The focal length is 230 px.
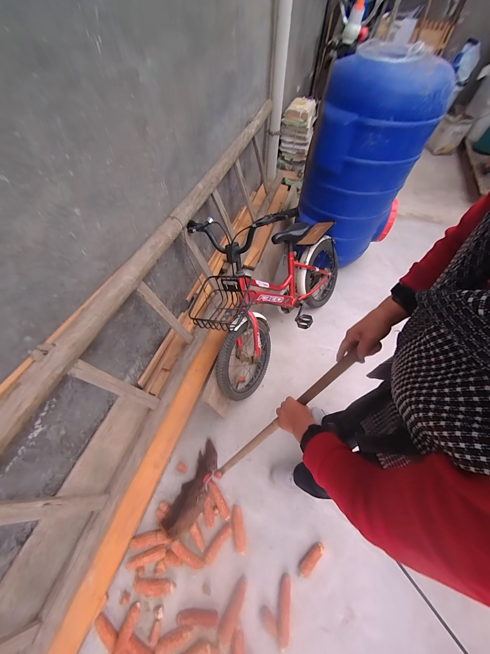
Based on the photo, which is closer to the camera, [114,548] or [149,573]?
[114,548]

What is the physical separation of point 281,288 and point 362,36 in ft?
3.743

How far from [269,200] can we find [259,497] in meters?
1.749

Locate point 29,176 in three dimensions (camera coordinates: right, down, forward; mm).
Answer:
(-408, -284, 443)

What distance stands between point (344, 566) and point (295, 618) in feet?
0.766

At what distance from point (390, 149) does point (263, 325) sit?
972 mm

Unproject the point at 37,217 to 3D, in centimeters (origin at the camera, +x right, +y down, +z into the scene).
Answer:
(-42.2, -22.3, 47.6)

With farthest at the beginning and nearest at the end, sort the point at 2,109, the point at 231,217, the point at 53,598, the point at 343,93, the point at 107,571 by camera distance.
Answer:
1. the point at 231,217
2. the point at 343,93
3. the point at 107,571
4. the point at 53,598
5. the point at 2,109

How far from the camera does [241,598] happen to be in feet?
2.757

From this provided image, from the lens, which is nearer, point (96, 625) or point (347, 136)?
point (96, 625)

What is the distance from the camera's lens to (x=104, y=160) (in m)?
0.576

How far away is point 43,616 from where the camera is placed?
2.087ft

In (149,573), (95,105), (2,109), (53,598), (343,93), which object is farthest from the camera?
(343,93)

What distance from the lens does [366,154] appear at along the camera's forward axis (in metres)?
1.056

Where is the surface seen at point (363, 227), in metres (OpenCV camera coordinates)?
(0.713, -0.595, 1.405)

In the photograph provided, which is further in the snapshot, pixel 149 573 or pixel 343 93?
pixel 343 93

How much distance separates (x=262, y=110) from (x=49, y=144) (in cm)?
143.7

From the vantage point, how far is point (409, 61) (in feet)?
3.114

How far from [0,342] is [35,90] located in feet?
1.558

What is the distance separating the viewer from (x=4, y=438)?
1.567 ft

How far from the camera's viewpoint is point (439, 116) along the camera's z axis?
0.984m

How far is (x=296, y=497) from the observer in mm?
970

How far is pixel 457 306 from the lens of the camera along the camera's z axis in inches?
6.45
